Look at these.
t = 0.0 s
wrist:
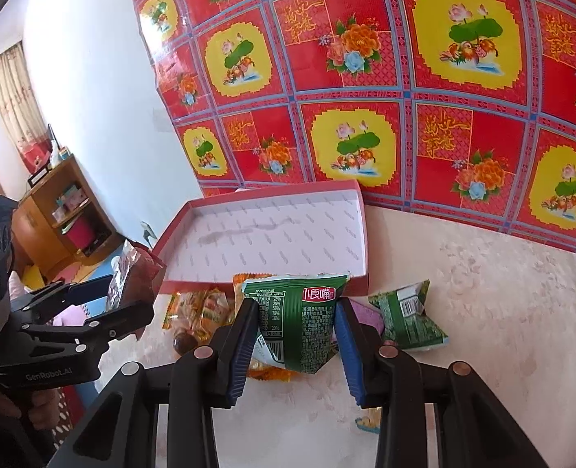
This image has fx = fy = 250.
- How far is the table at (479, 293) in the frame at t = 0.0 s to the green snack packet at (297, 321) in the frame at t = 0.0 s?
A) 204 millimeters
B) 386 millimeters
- A
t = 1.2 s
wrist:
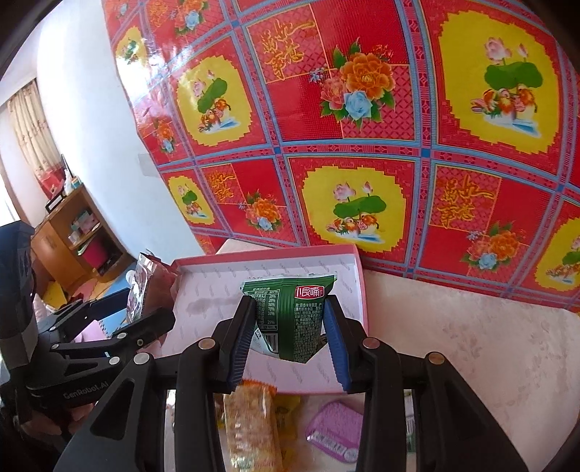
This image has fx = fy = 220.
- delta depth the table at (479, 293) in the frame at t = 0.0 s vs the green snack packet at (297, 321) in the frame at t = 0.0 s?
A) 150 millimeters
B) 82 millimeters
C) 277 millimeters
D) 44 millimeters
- B
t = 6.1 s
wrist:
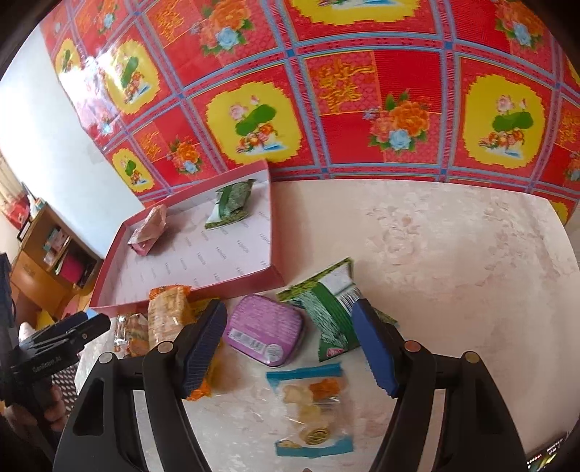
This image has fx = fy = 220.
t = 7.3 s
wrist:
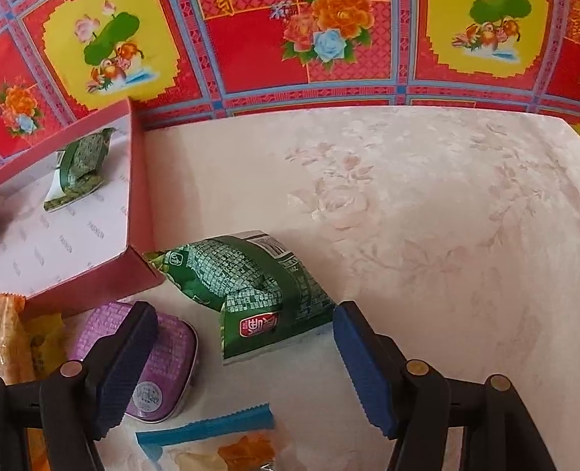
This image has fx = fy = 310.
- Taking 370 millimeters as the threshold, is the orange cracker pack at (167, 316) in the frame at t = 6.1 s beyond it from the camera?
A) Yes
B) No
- B
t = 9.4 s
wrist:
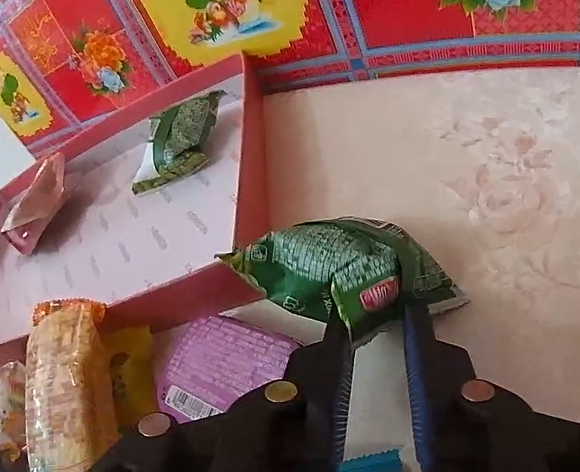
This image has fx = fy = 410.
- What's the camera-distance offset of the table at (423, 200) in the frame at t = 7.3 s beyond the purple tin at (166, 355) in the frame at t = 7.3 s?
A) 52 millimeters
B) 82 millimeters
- A
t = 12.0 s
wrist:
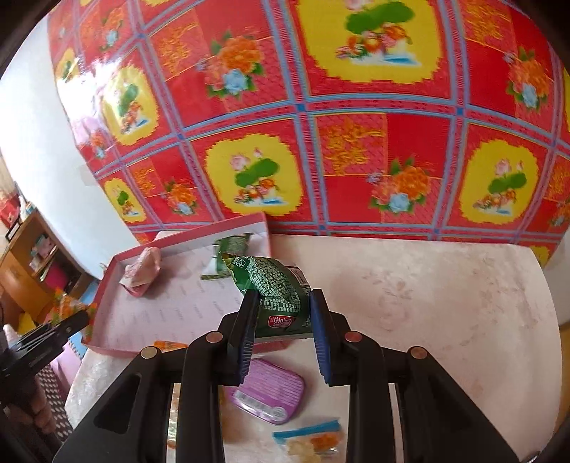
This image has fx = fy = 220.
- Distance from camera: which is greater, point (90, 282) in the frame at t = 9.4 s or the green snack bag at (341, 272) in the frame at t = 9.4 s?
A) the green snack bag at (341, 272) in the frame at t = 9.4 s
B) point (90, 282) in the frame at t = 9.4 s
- B
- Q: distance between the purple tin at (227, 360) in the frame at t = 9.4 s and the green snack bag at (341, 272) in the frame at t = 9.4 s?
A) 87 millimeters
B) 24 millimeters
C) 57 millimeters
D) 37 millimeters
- C
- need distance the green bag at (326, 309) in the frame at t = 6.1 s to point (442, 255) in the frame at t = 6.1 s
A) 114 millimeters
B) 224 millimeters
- A
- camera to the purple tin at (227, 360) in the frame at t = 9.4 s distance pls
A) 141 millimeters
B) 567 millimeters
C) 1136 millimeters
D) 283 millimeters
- A
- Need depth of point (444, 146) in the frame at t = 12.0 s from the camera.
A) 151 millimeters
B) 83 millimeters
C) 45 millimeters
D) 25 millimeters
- A
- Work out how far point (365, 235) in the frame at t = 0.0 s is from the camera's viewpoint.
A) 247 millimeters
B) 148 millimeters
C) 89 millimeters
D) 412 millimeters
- A
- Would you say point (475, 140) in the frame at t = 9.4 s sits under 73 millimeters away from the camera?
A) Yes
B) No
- B
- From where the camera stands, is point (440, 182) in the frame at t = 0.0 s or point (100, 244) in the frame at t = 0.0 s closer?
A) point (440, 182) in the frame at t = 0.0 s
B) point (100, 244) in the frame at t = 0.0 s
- A
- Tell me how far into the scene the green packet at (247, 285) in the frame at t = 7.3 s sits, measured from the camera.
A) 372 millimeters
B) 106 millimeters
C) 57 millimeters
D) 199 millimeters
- B
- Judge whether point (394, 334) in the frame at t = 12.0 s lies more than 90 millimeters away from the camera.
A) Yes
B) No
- A
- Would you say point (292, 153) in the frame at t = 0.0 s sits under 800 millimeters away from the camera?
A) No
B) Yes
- B
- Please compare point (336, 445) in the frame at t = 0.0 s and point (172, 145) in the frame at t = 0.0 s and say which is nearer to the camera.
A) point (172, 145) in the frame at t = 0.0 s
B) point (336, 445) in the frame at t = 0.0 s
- B
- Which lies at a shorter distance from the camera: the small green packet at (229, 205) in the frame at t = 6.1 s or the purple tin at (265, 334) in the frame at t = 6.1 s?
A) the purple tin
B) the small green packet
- A
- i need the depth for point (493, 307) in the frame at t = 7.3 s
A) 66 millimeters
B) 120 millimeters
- B
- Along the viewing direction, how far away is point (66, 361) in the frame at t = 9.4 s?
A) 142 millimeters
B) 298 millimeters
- A
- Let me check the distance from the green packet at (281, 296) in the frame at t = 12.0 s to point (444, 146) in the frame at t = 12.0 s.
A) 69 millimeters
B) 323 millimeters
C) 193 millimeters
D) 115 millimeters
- C
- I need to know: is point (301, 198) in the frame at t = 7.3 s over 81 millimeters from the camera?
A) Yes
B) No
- A
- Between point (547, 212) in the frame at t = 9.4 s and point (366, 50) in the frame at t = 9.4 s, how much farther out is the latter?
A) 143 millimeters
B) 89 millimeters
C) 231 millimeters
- B
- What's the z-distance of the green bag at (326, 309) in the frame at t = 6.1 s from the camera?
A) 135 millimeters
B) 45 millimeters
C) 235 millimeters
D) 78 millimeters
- A
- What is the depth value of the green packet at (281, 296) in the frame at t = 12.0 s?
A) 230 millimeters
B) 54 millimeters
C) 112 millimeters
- C
